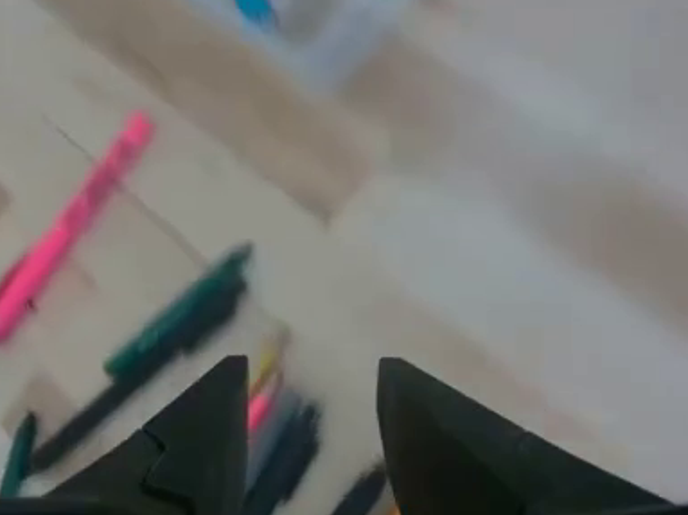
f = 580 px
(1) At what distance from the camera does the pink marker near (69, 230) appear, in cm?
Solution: 26.7
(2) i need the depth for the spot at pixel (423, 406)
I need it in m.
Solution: 0.085
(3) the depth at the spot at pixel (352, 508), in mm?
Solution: 229
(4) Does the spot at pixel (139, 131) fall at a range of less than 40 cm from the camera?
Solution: yes
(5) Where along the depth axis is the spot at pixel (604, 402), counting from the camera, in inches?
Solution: 8.6
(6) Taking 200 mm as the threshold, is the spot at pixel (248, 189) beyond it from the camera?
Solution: yes
